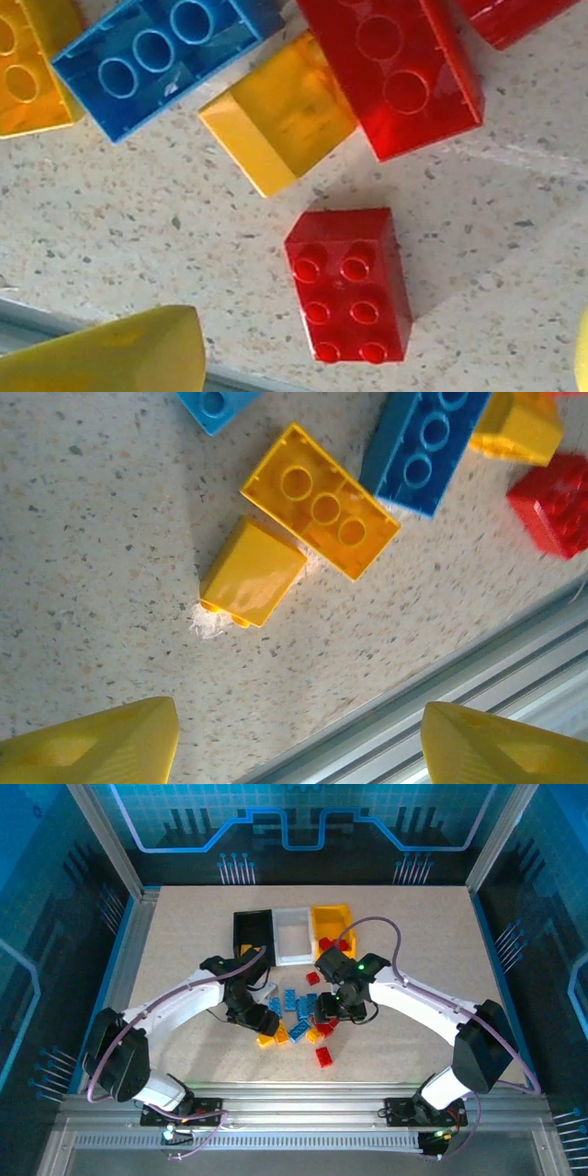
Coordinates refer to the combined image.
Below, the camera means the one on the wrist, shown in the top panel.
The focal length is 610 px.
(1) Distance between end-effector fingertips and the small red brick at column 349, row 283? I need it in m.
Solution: 0.102 m
